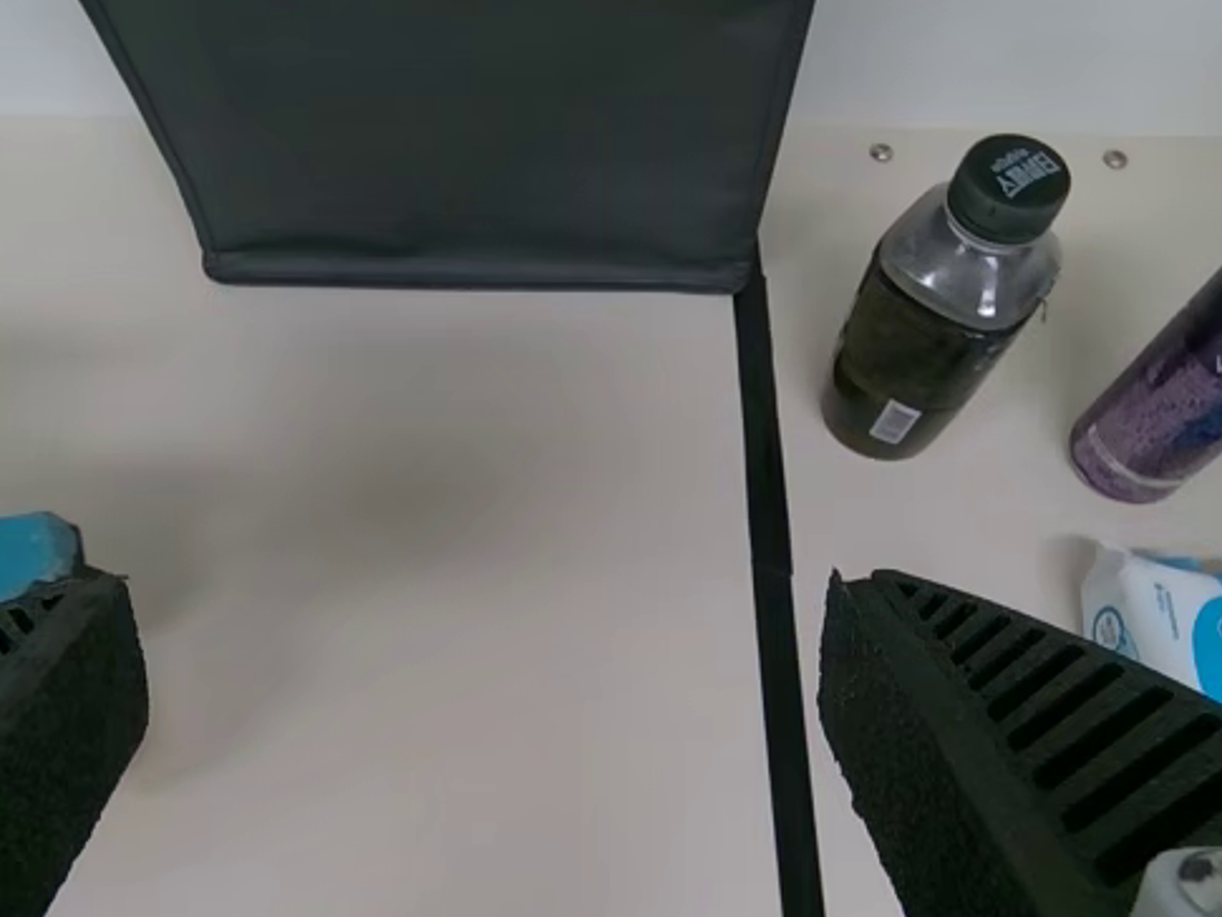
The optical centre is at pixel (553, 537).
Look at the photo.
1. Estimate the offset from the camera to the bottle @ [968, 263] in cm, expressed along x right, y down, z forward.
(16.5, -10.9, 39.1)
